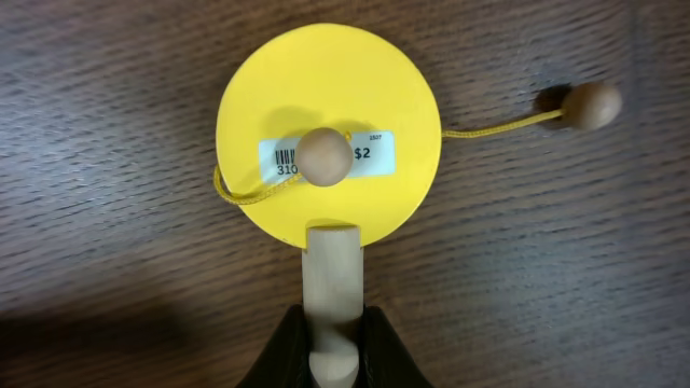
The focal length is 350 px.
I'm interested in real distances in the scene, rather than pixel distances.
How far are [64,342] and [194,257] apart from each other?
0.152 ft

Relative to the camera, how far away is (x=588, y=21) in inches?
3.49

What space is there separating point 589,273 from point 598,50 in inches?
2.52

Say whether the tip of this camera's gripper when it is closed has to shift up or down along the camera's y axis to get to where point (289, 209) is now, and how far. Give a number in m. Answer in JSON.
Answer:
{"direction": "up", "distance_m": 0.031}

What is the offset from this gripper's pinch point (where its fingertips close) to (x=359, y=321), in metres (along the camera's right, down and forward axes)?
(0.004, -0.004, -0.012)

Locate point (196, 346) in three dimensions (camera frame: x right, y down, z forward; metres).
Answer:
(-0.043, 0.045, 0.102)

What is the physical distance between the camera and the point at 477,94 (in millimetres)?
91

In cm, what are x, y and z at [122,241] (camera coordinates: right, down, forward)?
(-5.9, 1.3, 9.3)

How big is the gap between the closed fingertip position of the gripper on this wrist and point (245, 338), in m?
0.030

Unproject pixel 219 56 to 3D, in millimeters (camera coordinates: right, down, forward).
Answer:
(-30, -33, 84)

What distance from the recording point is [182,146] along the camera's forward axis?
0.089 m

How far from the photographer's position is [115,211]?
92mm

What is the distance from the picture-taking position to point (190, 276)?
9.7cm

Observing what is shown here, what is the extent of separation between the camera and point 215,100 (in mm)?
87

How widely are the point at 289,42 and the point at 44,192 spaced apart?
0.244 feet

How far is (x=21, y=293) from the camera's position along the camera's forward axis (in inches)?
3.73

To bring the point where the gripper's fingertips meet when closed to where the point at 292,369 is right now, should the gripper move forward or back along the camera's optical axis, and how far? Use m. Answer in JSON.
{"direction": "back", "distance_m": 0.034}

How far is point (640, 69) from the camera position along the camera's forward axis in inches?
3.63

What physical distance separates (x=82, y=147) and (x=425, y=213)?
91 mm

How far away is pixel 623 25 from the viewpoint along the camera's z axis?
89 mm

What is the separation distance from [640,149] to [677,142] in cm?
1.1

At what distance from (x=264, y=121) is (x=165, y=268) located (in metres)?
0.053

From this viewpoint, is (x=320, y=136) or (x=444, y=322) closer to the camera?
(x=320, y=136)

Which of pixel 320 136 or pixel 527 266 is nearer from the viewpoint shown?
pixel 320 136

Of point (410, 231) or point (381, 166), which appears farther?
point (410, 231)
